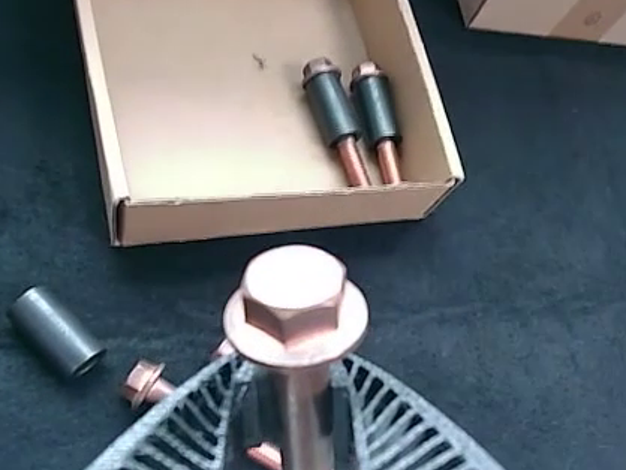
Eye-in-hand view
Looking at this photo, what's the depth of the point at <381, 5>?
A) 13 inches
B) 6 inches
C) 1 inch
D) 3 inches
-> A)
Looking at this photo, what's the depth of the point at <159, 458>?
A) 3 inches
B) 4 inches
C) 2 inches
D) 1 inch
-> B)
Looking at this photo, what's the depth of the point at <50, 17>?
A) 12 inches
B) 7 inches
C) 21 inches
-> A)
